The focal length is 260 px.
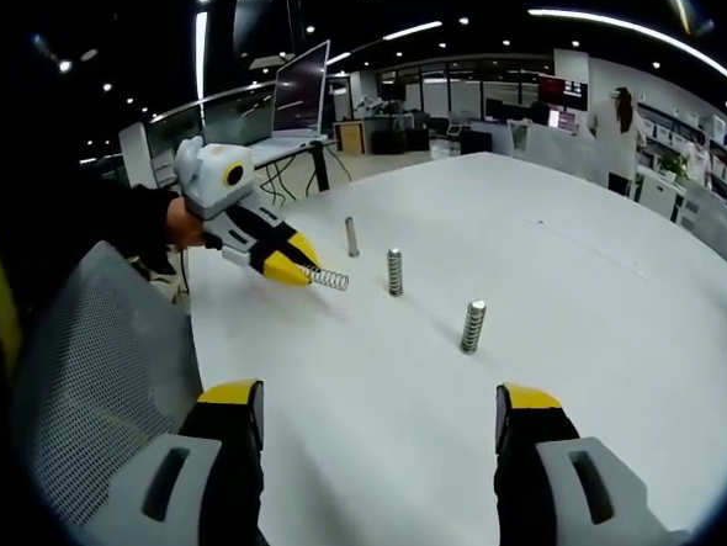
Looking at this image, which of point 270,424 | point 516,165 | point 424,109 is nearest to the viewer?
point 270,424

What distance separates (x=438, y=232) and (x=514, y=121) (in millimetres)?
2325

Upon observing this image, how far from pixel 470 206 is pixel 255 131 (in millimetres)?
5847

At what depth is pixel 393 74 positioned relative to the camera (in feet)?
16.448

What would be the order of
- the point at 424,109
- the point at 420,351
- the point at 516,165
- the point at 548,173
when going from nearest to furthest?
the point at 420,351 → the point at 548,173 → the point at 516,165 → the point at 424,109

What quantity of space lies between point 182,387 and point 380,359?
0.219m

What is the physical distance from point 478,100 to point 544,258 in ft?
19.297

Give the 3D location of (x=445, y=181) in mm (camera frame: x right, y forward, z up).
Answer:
(216, 642, 244)

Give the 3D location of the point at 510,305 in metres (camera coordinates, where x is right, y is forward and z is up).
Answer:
(0.167, 0.263, -0.036)

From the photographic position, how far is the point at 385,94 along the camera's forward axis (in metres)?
4.317

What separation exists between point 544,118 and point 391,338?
8.802 feet

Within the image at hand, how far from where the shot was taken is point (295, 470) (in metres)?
0.152

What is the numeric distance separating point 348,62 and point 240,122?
2.895 meters

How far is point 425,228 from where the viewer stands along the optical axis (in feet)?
1.418

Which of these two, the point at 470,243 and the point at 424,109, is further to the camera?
the point at 424,109

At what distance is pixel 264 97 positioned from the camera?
460.2cm

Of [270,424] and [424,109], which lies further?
[424,109]

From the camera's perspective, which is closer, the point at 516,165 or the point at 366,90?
the point at 516,165

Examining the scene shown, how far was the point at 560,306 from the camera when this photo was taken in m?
0.246

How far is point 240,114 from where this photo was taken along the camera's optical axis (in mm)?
4540

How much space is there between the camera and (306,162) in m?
4.594

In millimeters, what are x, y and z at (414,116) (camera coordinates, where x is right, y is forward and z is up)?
(1024, 4643, 3244)

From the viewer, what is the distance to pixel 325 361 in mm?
238
